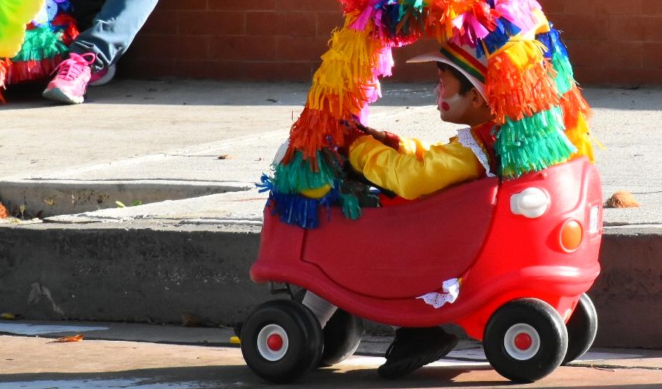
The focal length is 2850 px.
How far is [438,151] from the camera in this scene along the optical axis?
905 cm

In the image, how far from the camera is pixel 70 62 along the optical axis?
66.2 ft

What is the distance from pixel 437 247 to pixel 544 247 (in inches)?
14.5

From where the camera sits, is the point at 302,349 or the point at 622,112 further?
the point at 622,112

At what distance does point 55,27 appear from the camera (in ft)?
67.1

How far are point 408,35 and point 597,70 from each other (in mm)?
10903

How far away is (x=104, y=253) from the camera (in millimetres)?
11655

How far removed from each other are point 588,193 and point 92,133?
8.95m

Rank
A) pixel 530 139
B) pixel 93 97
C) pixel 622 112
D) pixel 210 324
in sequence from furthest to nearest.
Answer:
pixel 93 97, pixel 622 112, pixel 210 324, pixel 530 139

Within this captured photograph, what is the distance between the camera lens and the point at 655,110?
17.8 m

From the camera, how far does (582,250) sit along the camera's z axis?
900cm

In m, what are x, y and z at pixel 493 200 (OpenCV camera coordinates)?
(0.51, 0.02, 8.88)

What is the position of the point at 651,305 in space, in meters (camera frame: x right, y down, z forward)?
(1.13, 0.39, 10.07)

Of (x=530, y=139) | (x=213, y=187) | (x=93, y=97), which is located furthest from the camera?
(x=93, y=97)

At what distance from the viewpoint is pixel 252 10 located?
70.7 feet

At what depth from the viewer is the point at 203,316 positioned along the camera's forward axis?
37.4 ft

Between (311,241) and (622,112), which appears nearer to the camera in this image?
(311,241)

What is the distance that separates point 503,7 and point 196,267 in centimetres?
277

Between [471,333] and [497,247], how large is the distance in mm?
405

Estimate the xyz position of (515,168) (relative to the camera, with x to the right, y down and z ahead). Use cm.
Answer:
(57, -8, 880)

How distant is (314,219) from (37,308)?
9.66 ft

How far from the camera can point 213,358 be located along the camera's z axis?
10.4 m

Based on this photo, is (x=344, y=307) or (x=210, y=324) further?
(x=210, y=324)
